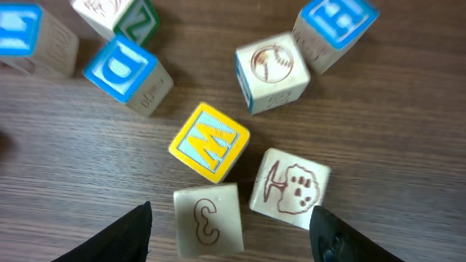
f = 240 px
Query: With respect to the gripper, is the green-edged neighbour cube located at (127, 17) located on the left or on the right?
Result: Left.
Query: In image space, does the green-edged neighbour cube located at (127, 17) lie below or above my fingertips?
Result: Above.
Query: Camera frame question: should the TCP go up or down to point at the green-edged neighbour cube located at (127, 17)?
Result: Up.
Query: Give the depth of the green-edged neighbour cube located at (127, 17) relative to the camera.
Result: Approximately 0.137 meters.
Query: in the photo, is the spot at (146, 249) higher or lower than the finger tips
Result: Lower.
